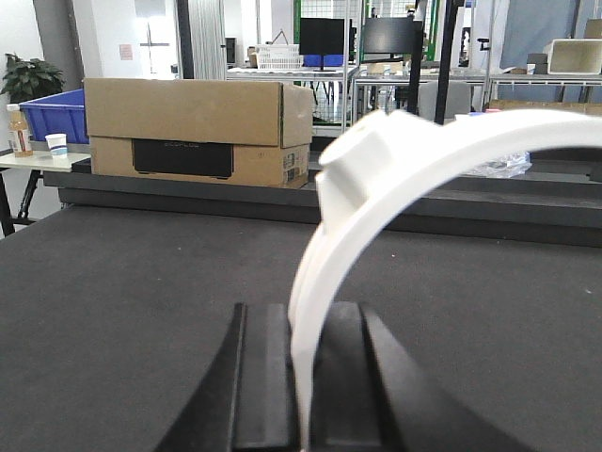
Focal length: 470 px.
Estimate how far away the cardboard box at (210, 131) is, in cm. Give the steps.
True span ≈ 50.3 cm
Opposite edges: (88, 128), (312, 135)
Span in the image = sqrt((312 - 88)^2 + (135 - 128)^2) = 224 px
Distance = focal length * true span / span in the image = 470 * 50.3 / 224 = 105.5 cm
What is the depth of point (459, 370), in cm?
55.7
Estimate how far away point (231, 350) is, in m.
0.092
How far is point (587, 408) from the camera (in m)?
0.499
